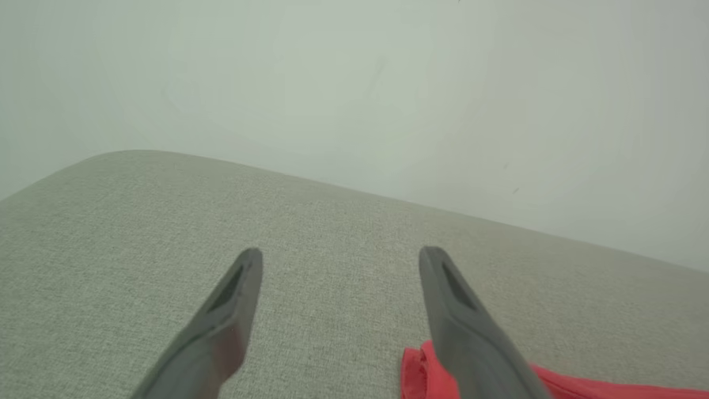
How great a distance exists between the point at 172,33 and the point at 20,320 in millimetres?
488

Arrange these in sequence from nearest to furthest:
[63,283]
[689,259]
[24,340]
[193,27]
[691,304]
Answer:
[24,340] < [63,283] < [691,304] < [193,27] < [689,259]

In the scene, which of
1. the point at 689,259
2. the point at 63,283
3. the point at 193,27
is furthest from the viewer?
the point at 689,259

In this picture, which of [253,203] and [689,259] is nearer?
[253,203]

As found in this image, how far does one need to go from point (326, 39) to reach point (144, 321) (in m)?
0.472

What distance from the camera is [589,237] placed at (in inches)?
26.54

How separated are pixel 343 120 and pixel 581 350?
45.3 centimetres

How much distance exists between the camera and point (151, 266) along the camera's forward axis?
26.5cm

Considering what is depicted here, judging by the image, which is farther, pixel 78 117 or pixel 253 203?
pixel 78 117

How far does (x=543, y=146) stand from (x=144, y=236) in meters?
0.575

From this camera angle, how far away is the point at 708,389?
26.7 centimetres

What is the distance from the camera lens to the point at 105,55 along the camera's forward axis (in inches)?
23.10

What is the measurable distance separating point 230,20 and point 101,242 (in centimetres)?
40.4

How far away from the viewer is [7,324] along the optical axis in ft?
0.664

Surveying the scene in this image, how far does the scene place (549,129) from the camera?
61.0cm

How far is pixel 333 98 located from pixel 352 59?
61 mm

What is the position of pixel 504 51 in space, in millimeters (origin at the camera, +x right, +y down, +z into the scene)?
(211, -207, 572)

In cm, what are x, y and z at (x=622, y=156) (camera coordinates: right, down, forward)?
(42.0, -6.7, 62.0)

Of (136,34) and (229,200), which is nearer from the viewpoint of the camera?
(229,200)

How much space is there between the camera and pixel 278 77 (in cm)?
59.4

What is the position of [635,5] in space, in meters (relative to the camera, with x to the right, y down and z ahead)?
(0.374, -0.259, 0.542)

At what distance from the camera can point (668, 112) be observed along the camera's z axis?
592 millimetres

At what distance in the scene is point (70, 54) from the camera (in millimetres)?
587
